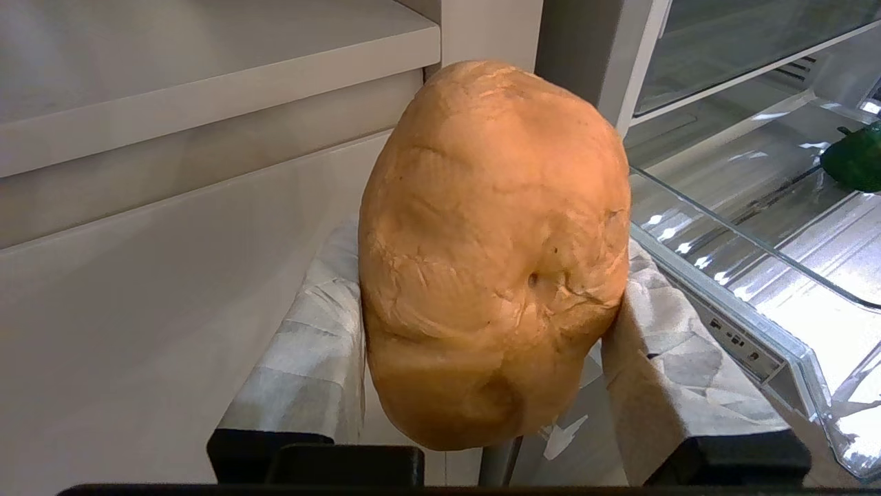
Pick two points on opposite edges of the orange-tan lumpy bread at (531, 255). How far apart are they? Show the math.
True size ≈ 6.5 cm
Endpoints: (358, 255), (627, 255)
Size in pixels = 627 − 358 = 269 px
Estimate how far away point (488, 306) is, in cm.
10.1
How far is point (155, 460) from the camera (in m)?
0.286
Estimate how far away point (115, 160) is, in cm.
19.3
